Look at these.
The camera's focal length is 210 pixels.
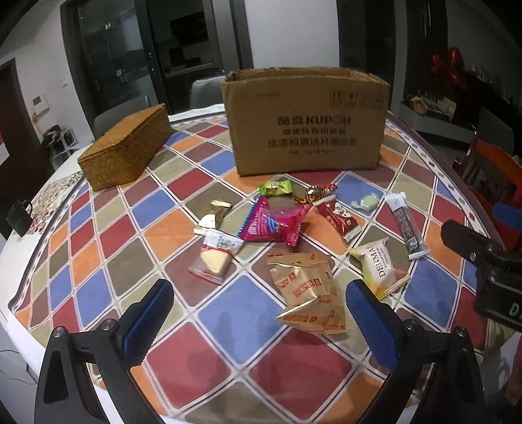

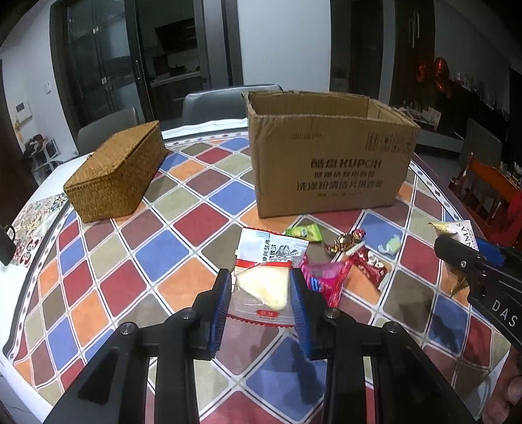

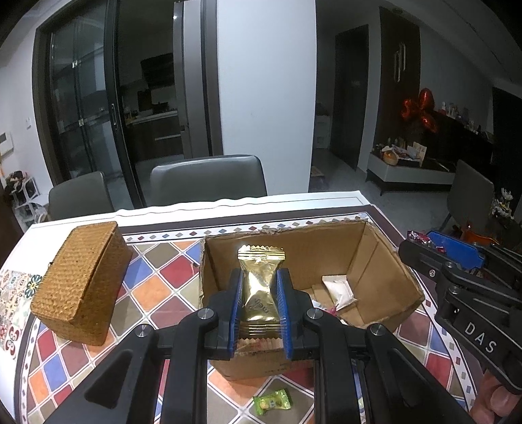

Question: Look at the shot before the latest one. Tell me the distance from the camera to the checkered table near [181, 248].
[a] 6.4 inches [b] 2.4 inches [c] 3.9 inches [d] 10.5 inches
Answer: [d]

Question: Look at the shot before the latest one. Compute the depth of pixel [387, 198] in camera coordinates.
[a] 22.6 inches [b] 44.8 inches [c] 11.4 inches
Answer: [c]

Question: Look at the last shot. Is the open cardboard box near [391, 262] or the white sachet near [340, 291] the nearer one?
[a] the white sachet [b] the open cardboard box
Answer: [b]

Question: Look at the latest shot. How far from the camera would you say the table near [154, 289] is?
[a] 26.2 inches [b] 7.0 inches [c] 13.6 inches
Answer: [c]

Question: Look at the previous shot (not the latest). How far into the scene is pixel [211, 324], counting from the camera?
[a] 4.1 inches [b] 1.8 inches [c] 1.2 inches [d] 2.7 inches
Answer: [d]

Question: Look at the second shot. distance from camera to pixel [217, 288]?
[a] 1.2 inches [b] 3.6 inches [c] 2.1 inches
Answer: [b]

